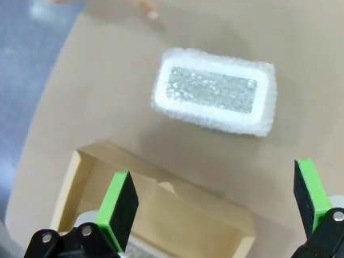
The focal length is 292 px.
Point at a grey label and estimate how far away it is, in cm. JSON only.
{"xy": [213, 87], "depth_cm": 34.8}
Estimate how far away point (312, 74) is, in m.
0.403
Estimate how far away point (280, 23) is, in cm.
40.8
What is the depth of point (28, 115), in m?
1.388
